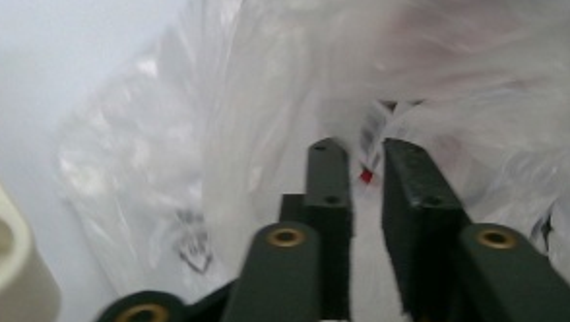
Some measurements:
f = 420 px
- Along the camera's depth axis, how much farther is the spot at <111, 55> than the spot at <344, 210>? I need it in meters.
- ~0.155 m.
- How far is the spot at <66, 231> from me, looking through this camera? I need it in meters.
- ~0.164 m.
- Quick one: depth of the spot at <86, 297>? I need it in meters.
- ~0.149 m.
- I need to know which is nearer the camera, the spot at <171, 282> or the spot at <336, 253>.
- The spot at <336, 253>.
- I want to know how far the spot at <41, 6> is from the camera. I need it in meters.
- ~0.254 m.
